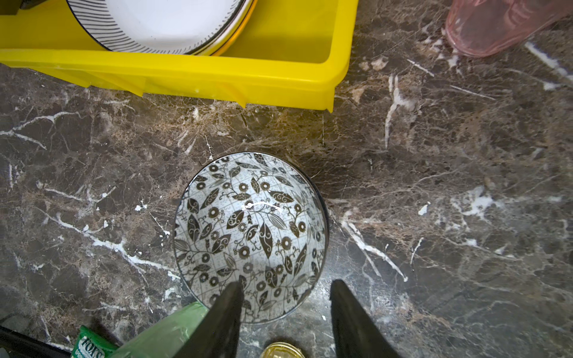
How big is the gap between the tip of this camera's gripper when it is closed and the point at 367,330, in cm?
4.1

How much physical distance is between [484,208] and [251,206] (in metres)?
0.218

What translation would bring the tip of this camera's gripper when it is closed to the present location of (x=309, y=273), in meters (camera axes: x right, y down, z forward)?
(0.017, 0.015, 0.052)

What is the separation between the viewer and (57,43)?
24.6cm

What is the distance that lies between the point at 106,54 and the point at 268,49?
0.497 feet

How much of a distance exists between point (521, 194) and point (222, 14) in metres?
0.330

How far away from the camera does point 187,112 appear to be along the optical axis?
0.865 ft

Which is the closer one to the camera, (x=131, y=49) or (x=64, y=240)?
(x=131, y=49)

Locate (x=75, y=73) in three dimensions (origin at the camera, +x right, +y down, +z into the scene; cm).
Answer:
(-23.8, -11.0, 22.7)

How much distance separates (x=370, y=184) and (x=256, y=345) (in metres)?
0.219

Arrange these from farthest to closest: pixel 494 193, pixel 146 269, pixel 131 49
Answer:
pixel 146 269, pixel 131 49, pixel 494 193

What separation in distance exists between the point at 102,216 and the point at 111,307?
4.79 inches

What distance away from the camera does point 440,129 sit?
0.197m

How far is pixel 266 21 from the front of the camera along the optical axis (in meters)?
0.235

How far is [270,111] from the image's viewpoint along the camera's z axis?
237 mm

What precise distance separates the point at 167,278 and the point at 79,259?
0.158m

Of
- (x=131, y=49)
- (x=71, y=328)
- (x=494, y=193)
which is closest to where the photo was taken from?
(x=494, y=193)

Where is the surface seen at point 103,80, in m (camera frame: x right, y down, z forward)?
(-0.226, -0.111, 0.247)

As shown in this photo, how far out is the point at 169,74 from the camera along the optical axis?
0.522ft

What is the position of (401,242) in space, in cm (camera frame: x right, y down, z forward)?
(11.6, 6.2, 20.3)

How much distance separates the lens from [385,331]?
0.671 ft

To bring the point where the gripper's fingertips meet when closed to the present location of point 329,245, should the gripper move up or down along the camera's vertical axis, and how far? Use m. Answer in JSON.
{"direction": "down", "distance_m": 0.020}

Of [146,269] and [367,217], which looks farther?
[146,269]

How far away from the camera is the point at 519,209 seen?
0.181 metres

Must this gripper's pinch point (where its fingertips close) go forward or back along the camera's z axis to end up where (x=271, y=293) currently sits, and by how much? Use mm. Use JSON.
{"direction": "forward", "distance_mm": 68}

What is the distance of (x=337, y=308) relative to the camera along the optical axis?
83 mm
